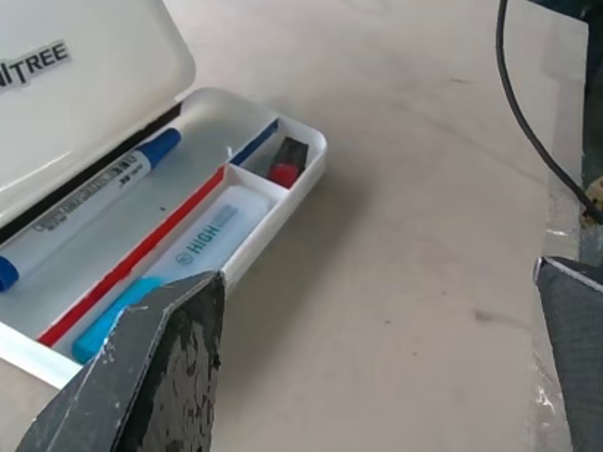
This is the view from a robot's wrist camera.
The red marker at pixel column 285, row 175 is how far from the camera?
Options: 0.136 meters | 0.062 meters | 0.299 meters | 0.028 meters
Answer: 0.299 meters
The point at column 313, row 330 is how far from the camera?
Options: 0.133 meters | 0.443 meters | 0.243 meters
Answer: 0.243 meters
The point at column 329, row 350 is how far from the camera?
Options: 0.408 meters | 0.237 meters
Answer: 0.237 meters
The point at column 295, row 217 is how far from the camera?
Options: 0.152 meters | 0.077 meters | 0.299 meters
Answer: 0.299 meters
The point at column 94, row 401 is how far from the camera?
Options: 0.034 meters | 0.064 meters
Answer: 0.064 meters
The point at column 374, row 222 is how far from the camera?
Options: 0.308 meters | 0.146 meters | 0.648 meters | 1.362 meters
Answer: 0.308 meters
